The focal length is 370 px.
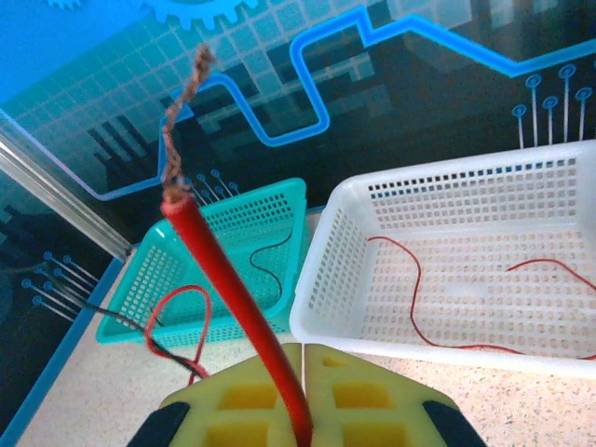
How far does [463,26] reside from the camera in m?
0.444

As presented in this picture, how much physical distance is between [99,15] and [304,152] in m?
0.364

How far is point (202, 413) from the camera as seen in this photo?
0.060 meters

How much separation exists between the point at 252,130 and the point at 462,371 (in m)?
0.471

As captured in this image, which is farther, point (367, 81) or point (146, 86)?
point (146, 86)

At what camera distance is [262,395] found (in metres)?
0.071

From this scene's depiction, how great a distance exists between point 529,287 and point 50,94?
808 mm

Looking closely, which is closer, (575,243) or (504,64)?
(575,243)

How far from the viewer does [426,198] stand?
508 millimetres

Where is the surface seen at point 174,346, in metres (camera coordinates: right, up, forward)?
(-0.211, -0.203, 0.614)

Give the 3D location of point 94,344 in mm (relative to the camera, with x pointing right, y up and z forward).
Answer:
(-417, -238, 736)

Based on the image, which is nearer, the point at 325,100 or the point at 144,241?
the point at 325,100

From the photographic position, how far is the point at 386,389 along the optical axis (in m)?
0.068

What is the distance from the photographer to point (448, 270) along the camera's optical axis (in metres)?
0.481

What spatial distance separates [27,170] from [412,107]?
80.0cm

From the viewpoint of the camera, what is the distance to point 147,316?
0.648 metres

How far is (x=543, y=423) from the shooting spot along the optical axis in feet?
1.115

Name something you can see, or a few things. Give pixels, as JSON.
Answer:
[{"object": "red cable", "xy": [221, 279]}]
